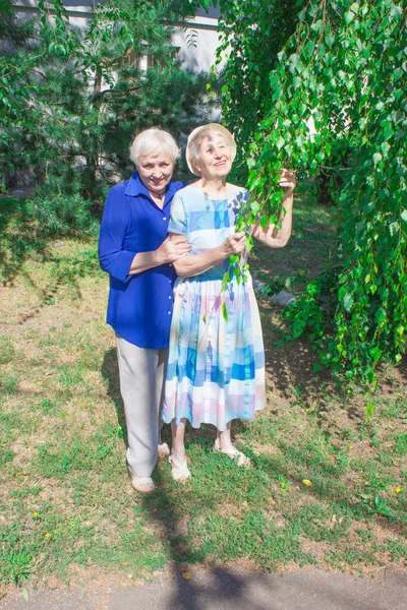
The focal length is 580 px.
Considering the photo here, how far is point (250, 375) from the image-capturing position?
3096 mm

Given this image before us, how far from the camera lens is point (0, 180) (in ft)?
26.5

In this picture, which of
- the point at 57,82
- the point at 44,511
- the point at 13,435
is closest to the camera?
the point at 44,511

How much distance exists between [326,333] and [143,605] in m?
2.97

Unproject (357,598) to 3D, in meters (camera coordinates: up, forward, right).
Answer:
(-1.33, 2.62, 0.70)

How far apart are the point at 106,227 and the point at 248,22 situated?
2.18 meters

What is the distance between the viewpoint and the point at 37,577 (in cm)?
264

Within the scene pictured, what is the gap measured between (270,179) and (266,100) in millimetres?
1578

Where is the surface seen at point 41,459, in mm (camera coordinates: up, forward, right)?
(-924, 3459, -973)

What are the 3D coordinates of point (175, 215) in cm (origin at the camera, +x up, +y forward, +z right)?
(43, 277, -13)

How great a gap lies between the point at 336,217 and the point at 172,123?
13.2 feet

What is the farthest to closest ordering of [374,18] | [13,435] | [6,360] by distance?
[6,360] → [13,435] → [374,18]

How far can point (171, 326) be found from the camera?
2.99m

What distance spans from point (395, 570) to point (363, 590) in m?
0.22

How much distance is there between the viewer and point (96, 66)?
6.32 metres

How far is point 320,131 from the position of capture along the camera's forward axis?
2664 millimetres

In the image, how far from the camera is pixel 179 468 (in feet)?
10.9

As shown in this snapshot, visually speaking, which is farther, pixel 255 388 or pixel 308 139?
pixel 255 388

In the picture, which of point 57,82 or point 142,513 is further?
point 57,82

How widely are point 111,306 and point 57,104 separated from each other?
493cm

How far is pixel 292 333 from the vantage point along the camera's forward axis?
15.8 feet

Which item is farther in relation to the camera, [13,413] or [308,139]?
[13,413]

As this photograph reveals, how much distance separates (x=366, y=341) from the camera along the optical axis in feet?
13.9
